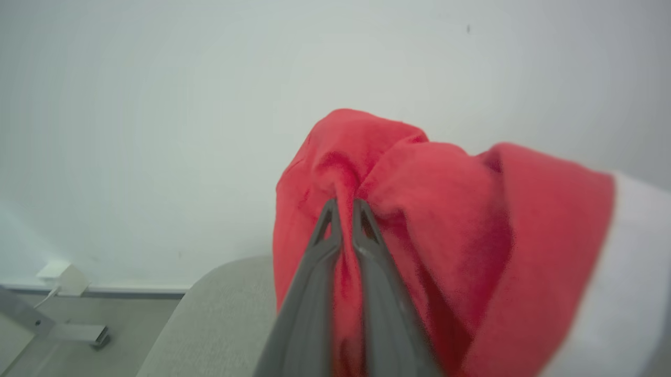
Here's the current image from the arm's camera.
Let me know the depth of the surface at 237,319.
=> Approx. 0.311 m
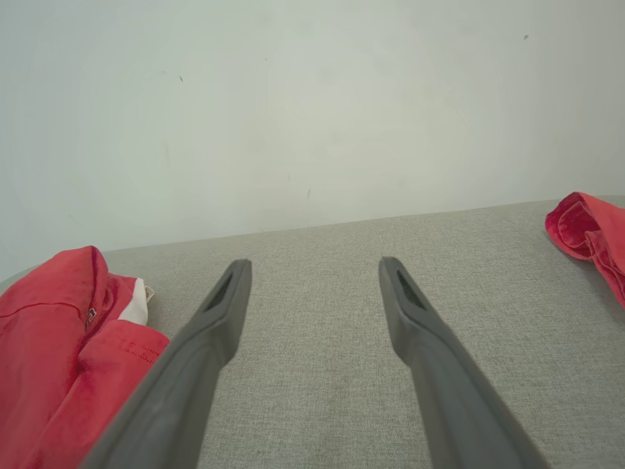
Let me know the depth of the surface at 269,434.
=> Approx. 0.201 m
